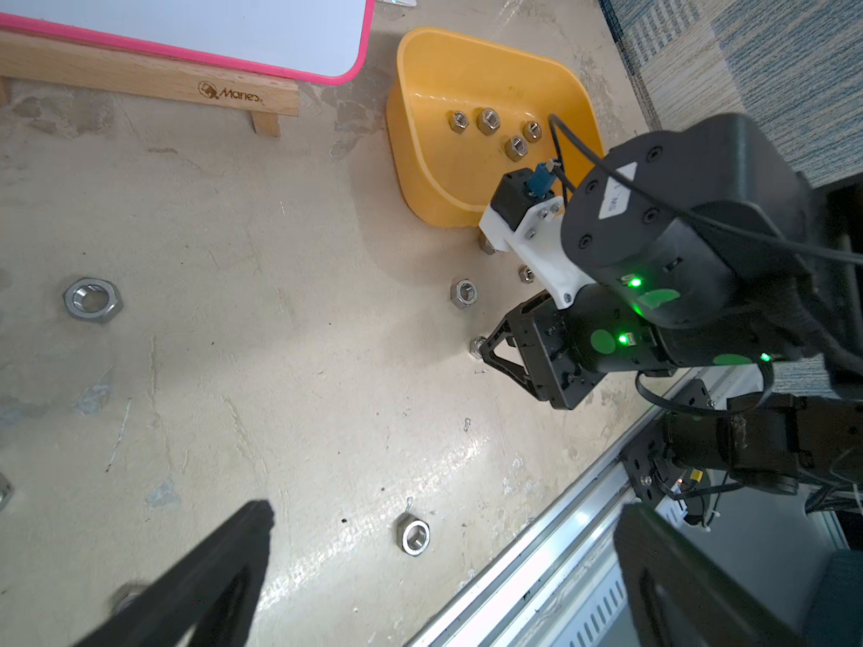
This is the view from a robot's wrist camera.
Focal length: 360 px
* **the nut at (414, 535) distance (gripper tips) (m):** 0.229
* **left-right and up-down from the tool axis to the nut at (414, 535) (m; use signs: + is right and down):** [-0.028, 0.192]
